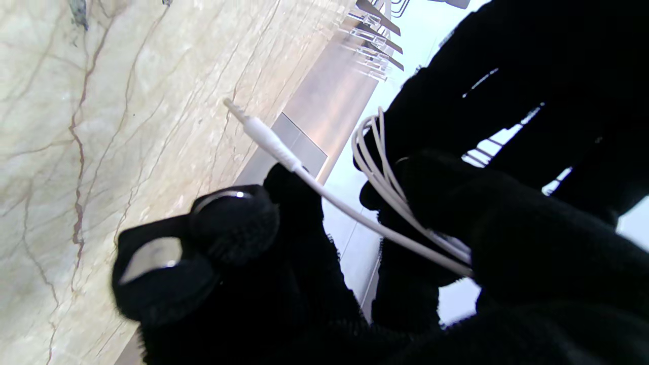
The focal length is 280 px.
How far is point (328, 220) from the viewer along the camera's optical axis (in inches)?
19.34

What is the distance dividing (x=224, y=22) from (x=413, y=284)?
0.798 feet

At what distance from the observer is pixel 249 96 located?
1.130 feet

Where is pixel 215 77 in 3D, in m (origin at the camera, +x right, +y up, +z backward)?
(-0.102, 0.098, -0.258)

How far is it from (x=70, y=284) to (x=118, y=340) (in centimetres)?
17.1

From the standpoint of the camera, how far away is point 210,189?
37.3cm

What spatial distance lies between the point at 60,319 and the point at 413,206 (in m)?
0.289

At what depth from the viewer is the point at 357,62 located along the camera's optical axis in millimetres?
661

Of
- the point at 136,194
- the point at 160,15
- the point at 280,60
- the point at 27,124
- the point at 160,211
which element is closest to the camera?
the point at 27,124

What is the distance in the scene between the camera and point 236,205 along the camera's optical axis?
0.067 meters

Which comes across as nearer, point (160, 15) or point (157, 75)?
point (160, 15)

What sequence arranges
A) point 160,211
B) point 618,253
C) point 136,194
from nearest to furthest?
point 618,253 < point 136,194 < point 160,211

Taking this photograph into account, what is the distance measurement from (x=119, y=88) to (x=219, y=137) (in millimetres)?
153

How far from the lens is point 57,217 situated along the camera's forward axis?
17.0 centimetres

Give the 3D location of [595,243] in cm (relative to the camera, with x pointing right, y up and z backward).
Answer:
(5.0, -1.1, -5.0)

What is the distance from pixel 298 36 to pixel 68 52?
316 millimetres

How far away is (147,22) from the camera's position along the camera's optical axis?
0.164 m

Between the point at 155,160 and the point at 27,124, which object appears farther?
the point at 155,160

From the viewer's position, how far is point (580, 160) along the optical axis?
0.097 metres

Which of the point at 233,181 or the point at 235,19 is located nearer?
the point at 235,19

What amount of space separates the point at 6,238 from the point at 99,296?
0.134 meters

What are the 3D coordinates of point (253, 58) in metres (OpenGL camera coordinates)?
(-0.079, 0.139, -0.308)

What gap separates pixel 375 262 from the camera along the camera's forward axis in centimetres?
47.8
